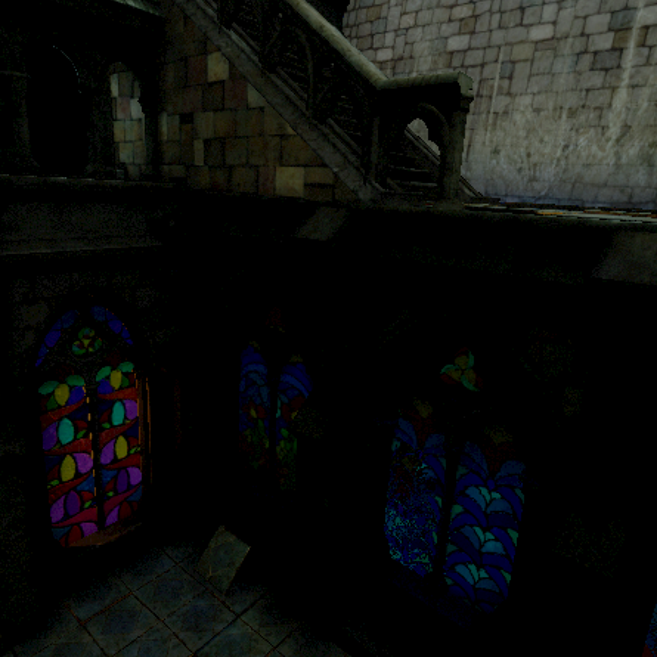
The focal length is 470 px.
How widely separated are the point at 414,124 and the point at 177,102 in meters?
5.70

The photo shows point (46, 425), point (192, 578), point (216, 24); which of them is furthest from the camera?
point (46, 425)

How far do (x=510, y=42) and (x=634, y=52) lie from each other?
229 centimetres

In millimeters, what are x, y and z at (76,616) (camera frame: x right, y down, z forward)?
(-3770, 4266, 7231)

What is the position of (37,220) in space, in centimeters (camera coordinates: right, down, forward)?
(-385, -144, 619)

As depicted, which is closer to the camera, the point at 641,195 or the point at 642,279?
the point at 642,279

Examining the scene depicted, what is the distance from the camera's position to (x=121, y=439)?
47.0 ft

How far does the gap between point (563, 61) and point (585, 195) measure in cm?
260

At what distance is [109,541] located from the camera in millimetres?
8008

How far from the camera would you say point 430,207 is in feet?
17.0

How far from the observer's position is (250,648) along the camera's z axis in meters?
6.88

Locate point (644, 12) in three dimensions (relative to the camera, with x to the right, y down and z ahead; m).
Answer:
(5.42, -5.45, 7.89)

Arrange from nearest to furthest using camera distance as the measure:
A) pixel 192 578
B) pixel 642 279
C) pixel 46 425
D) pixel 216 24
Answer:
pixel 642 279 < pixel 216 24 < pixel 192 578 < pixel 46 425

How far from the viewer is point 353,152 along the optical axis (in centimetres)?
581

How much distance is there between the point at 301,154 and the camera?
19.1ft

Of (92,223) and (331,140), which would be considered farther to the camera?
(92,223)

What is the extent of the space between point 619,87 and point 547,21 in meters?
1.98

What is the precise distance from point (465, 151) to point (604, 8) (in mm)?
3299

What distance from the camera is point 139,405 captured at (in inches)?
325

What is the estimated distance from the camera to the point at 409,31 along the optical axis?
417 inches

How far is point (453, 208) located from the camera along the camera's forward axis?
4807 millimetres

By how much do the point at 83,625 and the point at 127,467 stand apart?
19.5 ft

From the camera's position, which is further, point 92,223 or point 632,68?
point 632,68
